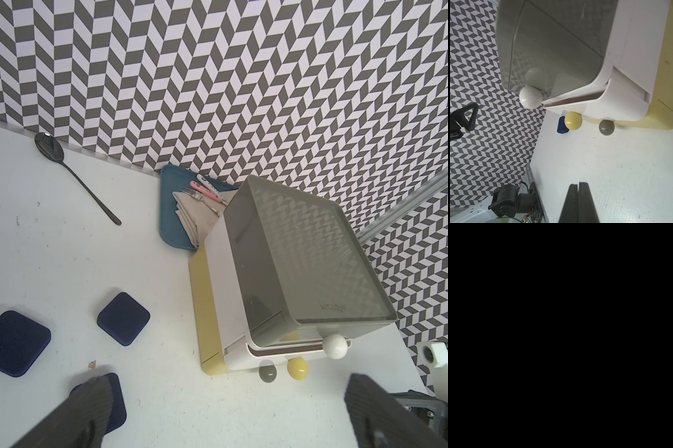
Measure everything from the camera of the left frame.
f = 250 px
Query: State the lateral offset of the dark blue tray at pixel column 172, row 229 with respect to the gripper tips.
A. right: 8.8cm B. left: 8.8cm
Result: B
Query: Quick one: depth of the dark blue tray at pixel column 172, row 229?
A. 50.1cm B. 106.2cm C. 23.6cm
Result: A
